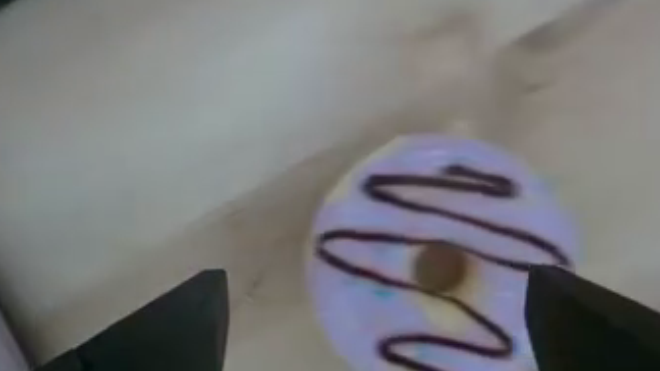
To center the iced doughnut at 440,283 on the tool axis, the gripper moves 2.2 cm right and 3.5 cm down.
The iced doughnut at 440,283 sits 18.6 cm from the camera.
